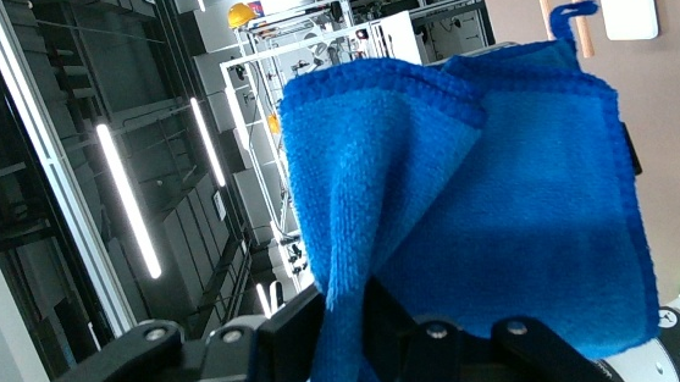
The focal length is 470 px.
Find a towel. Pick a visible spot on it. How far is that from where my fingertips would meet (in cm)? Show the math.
Where the fingertips would meet: at (348, 293), depth ~ 16.4 cm
Towel: at (474, 193), depth ~ 15.1 cm
Forward = object depth - fingertip depth = 15.1 - 16.4 = -1.3 cm
Right of the fingertips ~ 4.1 cm
Down from the fingertips ~ -3.7 cm
Total distance = sqrt(forward**2 + right**2 + down**2) = sqrt((-1.3)**2 + 4.1**2 + (-3.7)**2) = 5.7 cm
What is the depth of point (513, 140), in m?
0.15
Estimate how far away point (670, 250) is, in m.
0.81
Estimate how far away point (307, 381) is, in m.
0.12
